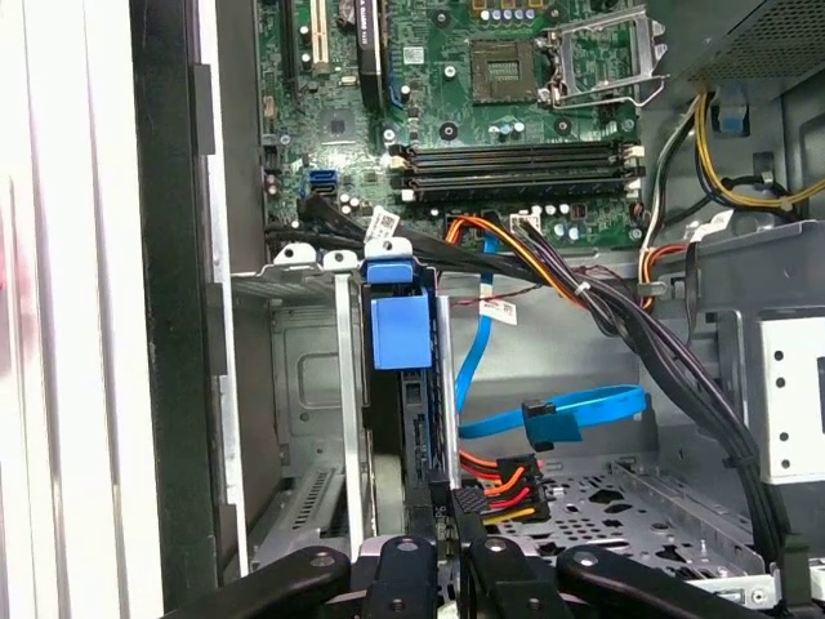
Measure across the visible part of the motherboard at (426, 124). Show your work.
Actual span ≈ 24.5 cm
Edges: (262, 124), (637, 124)
Span in the image = 637 - 262 = 375 px
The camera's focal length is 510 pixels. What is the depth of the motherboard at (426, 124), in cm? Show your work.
Depth = focal length · actual span / span in the image = 510 · 24.5 / 375 = 33.3 cm
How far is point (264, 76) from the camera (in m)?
0.329
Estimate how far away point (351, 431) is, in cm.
19.0
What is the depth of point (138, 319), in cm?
16.9
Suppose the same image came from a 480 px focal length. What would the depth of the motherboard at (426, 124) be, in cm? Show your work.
Depth = focal length · actual span / span in the image = 480 · 24.5 / 375 = 31.4 cm
